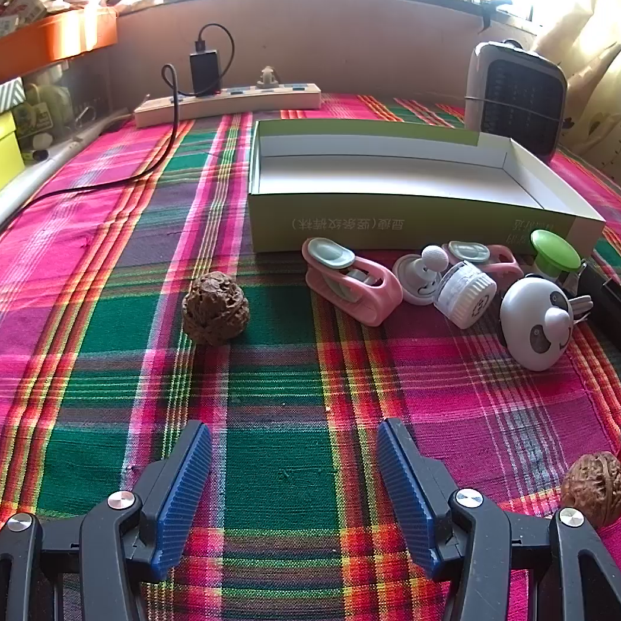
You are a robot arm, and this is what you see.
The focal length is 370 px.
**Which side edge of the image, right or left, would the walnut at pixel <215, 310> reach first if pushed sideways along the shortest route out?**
left

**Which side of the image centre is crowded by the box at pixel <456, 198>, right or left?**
right

